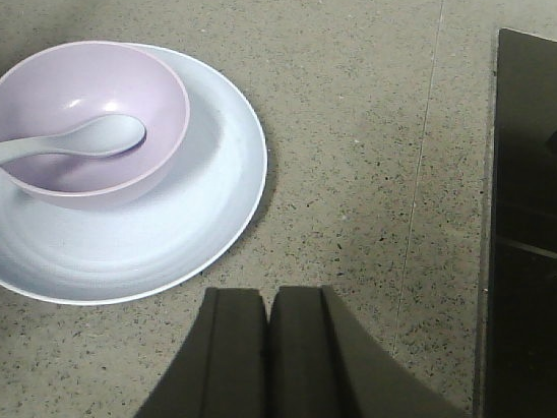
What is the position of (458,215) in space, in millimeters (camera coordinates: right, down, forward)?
(141, 5, 399)

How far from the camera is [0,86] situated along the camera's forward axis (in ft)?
1.114

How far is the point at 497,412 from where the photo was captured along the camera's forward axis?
32.1cm

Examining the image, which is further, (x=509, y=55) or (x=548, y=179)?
(x=509, y=55)

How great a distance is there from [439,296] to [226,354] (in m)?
0.303

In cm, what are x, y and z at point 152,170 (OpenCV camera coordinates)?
(-7.8, -2.4, 31.3)

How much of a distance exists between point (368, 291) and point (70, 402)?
201 millimetres

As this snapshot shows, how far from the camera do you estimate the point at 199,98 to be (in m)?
0.408

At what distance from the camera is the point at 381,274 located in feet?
1.198

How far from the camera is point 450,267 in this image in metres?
0.374

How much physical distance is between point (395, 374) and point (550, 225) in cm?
37.1

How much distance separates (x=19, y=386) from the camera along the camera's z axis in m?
0.298

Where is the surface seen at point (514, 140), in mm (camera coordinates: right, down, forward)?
(203, -59, 438)

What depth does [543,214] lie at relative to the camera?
402mm

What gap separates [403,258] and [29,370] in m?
0.256

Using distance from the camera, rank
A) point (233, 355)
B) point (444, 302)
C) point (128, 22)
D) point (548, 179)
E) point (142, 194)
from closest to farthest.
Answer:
point (233, 355), point (142, 194), point (444, 302), point (548, 179), point (128, 22)

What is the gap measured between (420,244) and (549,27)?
31.9 cm

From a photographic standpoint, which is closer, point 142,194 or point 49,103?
point 142,194

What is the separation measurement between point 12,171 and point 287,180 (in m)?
0.193

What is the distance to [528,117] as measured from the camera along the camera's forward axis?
17.87 inches

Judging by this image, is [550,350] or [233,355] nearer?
[233,355]

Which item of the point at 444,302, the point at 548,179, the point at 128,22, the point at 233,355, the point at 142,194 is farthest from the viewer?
the point at 128,22

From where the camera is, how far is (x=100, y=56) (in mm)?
372
